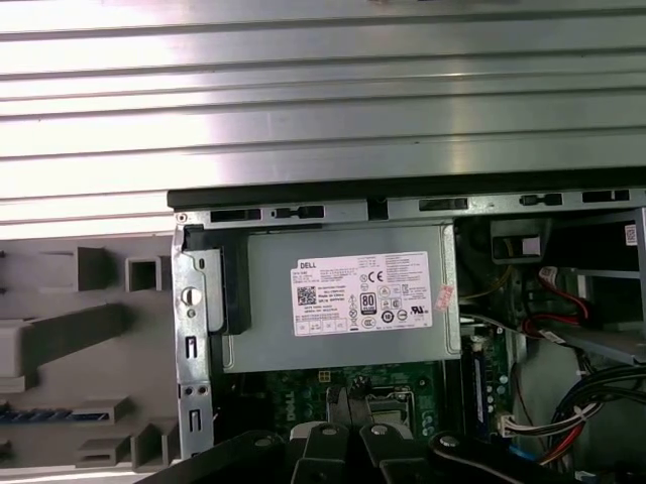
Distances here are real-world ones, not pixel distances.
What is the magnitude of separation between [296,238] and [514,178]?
0.405ft

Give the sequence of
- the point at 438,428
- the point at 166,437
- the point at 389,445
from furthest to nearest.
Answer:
the point at 438,428
the point at 166,437
the point at 389,445

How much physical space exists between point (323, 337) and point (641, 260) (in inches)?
7.24

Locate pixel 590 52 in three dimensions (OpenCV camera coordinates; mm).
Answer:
(267, -193, 394)

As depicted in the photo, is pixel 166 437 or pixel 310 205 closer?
pixel 310 205

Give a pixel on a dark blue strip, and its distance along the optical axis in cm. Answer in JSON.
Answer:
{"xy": [49, 415], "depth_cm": 34.8}

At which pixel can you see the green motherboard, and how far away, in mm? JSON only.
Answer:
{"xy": [303, 388], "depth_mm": 358}

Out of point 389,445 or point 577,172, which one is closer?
point 389,445

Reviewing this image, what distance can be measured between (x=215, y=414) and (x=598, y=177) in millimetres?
245

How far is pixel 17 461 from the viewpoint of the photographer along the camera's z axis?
14.22 inches

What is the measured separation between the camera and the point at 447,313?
0.732 ft

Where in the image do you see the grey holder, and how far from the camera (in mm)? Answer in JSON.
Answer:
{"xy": [60, 334], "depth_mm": 274}

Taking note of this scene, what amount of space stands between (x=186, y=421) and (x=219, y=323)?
5.3 centimetres

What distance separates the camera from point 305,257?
0.728 feet

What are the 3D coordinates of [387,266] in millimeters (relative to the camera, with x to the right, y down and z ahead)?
(36, 11, 223)

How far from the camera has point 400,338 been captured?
0.22 m

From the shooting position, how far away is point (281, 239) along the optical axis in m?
0.22

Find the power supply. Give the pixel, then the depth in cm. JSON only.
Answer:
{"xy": [338, 307], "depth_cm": 22.2}

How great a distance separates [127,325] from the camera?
1.210 ft

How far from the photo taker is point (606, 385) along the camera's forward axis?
0.31 m

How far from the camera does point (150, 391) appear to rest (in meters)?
0.37
